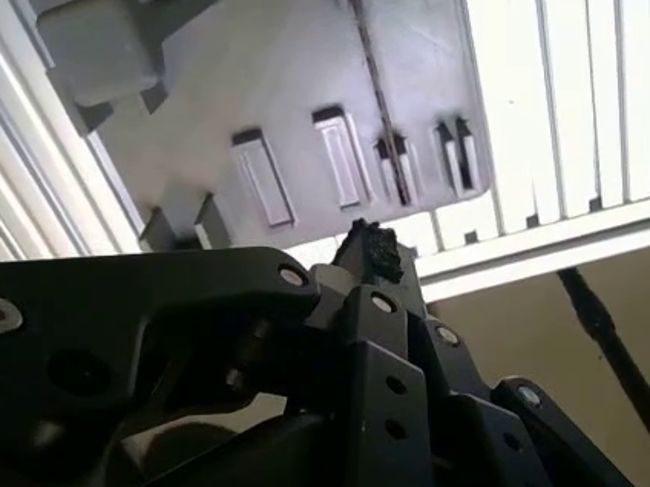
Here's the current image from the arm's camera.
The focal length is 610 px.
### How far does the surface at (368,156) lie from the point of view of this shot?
Roughly 349 millimetres from the viewpoint.

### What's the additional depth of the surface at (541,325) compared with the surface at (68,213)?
About 998 millimetres.

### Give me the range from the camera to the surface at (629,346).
That's 1372 millimetres.

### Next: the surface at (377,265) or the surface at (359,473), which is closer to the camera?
The surface at (359,473), I think.

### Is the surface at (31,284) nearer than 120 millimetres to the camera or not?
yes

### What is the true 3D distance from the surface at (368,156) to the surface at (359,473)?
About 291 millimetres.

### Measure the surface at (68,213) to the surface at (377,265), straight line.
About 292 millimetres.

